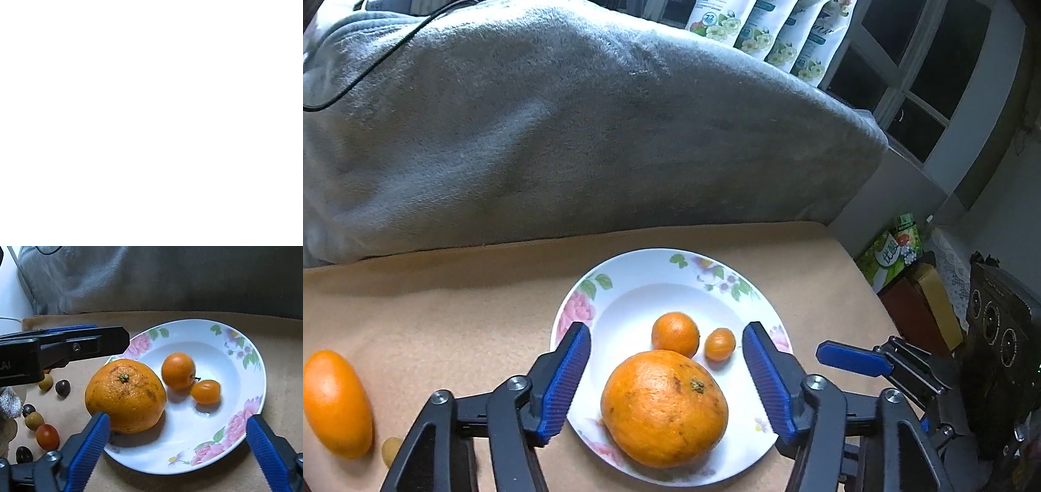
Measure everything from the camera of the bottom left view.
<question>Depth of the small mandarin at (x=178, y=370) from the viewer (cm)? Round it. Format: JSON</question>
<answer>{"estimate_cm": 19}</answer>
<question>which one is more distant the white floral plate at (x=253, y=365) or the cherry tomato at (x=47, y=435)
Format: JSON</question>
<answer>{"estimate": "cherry tomato"}</answer>
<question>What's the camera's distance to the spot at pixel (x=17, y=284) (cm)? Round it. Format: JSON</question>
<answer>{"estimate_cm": 43}</answer>
